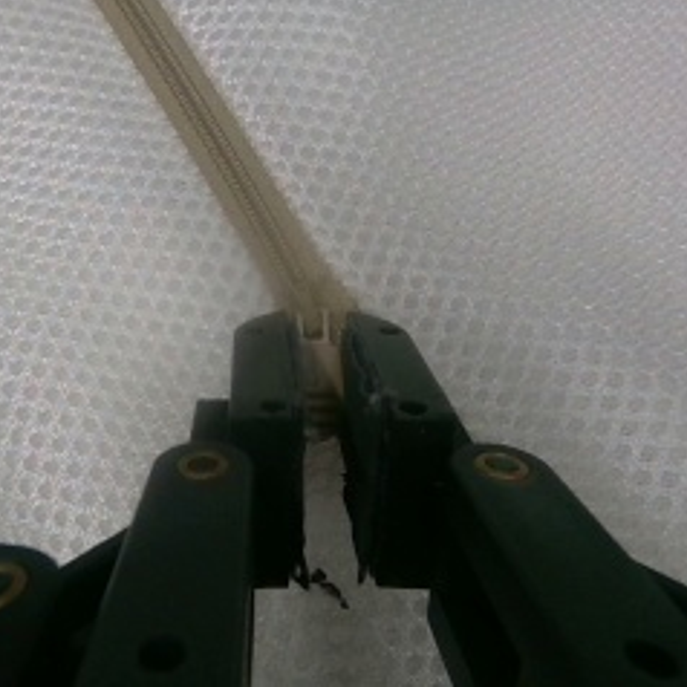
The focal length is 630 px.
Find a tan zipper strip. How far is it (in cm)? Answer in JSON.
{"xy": [307, 290], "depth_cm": 11.3}
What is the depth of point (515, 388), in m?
0.109
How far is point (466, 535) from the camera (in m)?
0.066
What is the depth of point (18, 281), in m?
0.115
